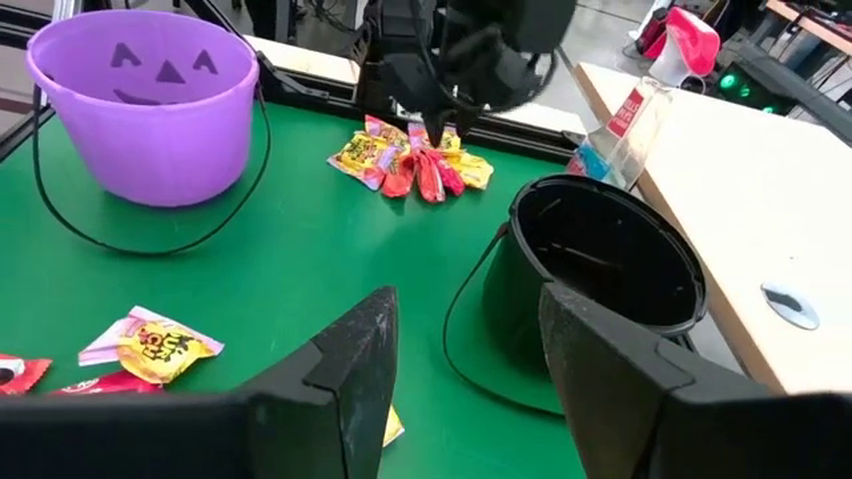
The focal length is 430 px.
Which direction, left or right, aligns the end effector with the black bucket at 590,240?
right
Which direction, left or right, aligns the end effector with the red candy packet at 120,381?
left
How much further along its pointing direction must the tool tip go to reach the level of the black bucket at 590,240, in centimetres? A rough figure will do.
34 cm ahead.
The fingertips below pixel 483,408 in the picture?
No.
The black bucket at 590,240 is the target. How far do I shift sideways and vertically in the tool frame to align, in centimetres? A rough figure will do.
The sideways and vertical offset from the gripper's axis to the black bucket at 590,240 is 17 cm to the right and 11 cm down.
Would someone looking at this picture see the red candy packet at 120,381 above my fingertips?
No.
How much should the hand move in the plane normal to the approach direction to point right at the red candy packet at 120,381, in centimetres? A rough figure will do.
Go 23 cm to the left and 15 cm down.
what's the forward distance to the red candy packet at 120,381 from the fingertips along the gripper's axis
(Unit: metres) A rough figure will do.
The red candy packet at 120,381: 0.15 m.
